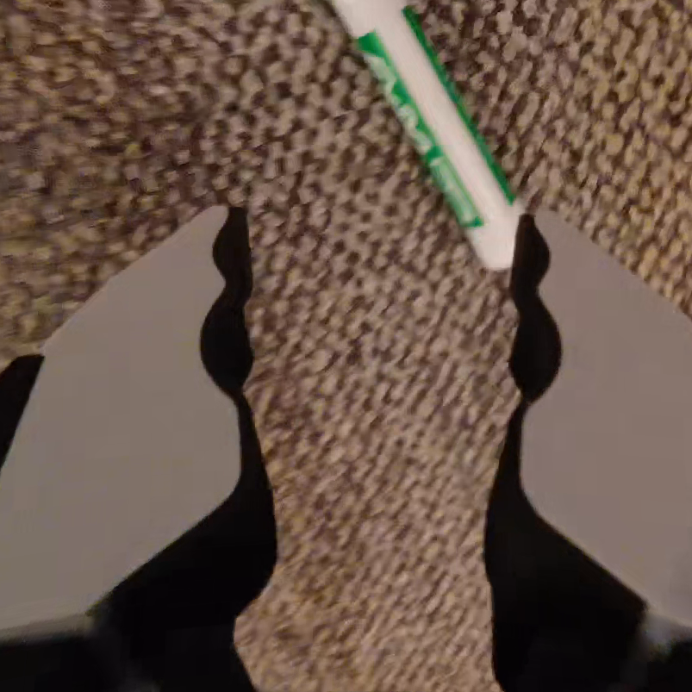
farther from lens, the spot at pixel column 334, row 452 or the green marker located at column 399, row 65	the spot at pixel column 334, row 452
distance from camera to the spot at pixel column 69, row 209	8.4 inches
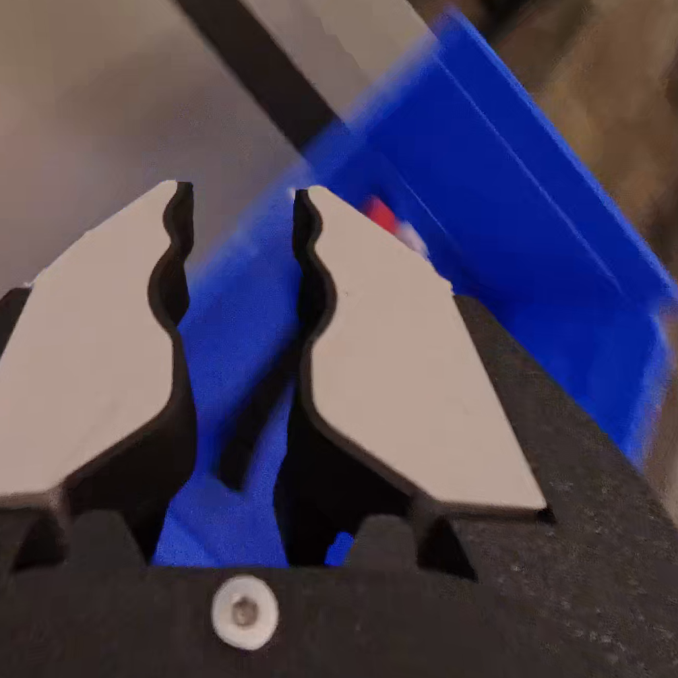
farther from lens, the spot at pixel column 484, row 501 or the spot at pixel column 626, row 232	the spot at pixel column 626, row 232
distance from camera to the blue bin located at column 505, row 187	14.0 inches
